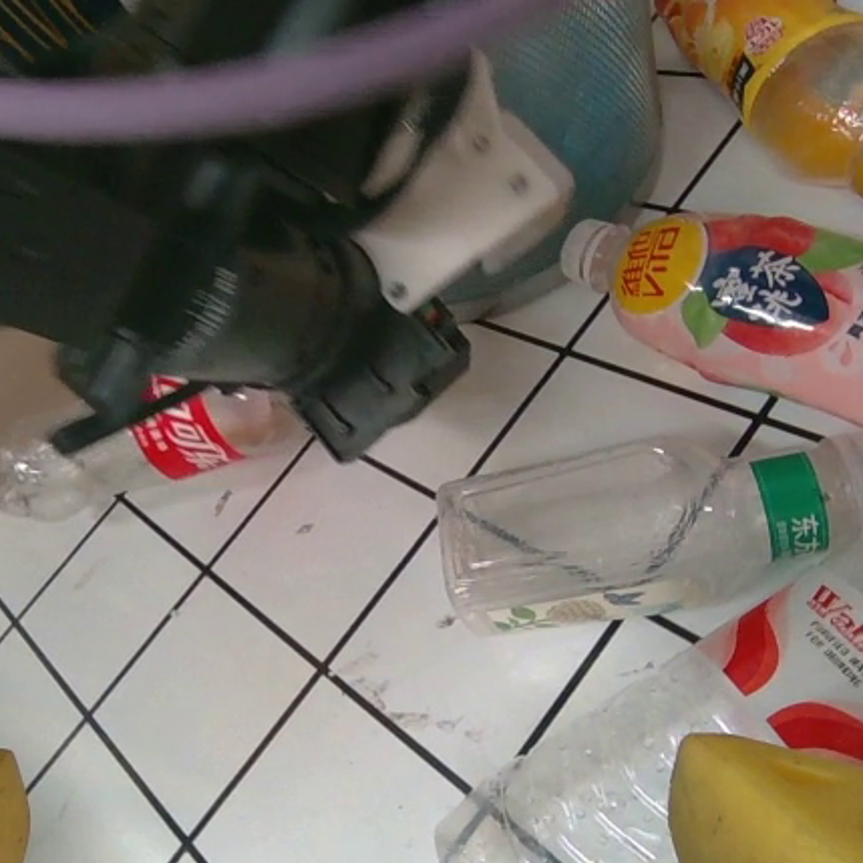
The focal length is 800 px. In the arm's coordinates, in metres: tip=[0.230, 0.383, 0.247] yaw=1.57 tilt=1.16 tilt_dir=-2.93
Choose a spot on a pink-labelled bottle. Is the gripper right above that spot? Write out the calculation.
Pink-labelled bottle: at (845, 326)
Going straight down, the gripper lands: below the picture
Offset right in the picture ≈ 0.124 m
Offset up in the picture ≈ 0.189 m
Picture right, in the arm's axes = (cos(yaw), sin(yaw)) = (cos(1.57), sin(1.57)) = (0.001, 1.000)
Picture up, in the arm's axes = (-sin(yaw), cos(yaw)) = (-1.000, 0.001)
Move = offset right × picture right + offset up × picture up = 0.124 × (0.001, 1.000) + 0.189 × (-1.000, 0.001) = (-0.189, 0.124) m
New position = tip + move = (0.230, 0.383) + (-0.189, 0.124) = (0.041, 0.507) m
Distance to move = √((-0.189)² + 0.124²) = 0.226 m
Lined up (within 0.02 m)? 0.226 ≥ 0.02, so no
